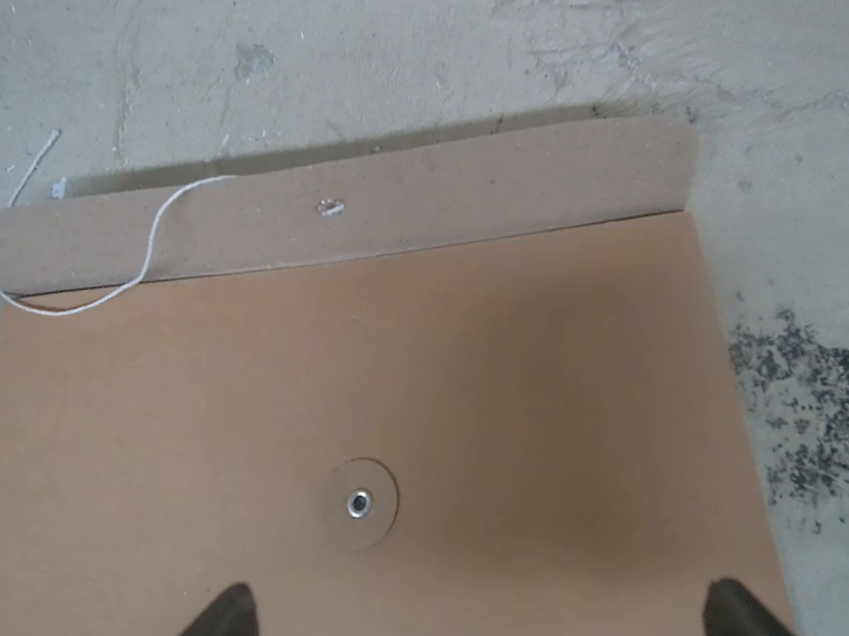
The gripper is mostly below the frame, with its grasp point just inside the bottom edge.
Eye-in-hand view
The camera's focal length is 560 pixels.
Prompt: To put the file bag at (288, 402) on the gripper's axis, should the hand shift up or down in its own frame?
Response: down

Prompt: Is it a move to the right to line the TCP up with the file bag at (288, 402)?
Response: no

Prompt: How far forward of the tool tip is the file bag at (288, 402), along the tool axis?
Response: 8.9 cm

